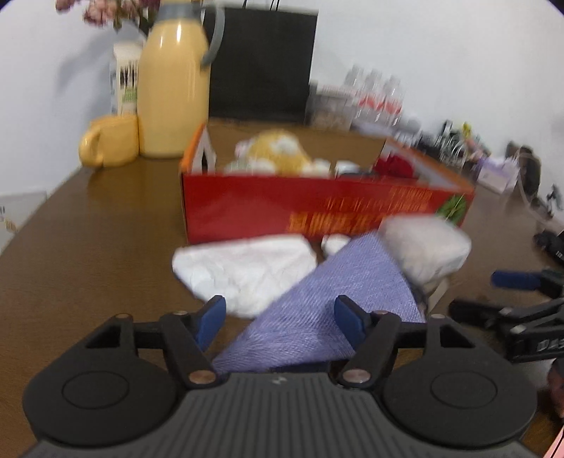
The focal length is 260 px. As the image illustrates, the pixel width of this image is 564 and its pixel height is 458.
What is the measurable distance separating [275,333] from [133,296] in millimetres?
112

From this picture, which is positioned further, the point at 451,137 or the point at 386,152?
the point at 451,137

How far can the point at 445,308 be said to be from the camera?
191 mm

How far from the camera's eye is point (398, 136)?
2.364 ft

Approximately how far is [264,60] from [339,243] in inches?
18.65

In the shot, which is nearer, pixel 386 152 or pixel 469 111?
pixel 386 152

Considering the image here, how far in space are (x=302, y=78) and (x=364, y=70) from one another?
0.803 feet

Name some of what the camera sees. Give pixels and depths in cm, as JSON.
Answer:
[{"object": "purple cloth", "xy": [317, 310], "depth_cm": 14.9}]

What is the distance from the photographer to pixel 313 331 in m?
0.137

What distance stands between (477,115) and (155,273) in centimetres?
114.8

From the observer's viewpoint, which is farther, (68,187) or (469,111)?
(469,111)

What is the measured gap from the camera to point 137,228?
23.9 cm

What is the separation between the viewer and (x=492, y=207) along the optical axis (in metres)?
0.437

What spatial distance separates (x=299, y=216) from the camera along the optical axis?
22.4 cm

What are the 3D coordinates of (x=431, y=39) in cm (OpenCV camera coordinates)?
(48.8, -63.4, 56.3)

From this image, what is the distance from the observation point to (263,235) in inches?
9.01

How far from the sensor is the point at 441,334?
8.2cm

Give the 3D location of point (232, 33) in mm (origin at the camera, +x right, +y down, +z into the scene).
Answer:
(-104, -438, 441)
